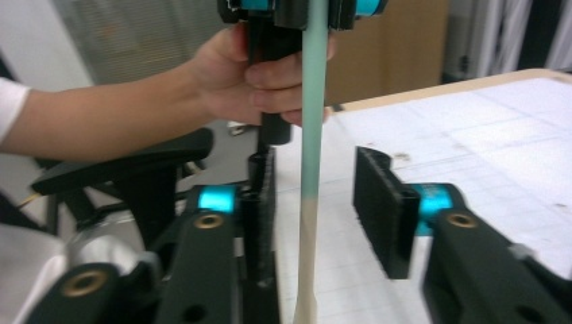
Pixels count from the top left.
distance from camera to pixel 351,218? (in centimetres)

29.1 cm.

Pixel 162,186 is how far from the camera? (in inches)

17.4 in.

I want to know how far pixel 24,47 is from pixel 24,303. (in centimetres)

287.6 cm.

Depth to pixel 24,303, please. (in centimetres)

24.0 cm.

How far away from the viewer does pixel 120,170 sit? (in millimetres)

404 mm.

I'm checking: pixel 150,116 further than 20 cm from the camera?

Yes.

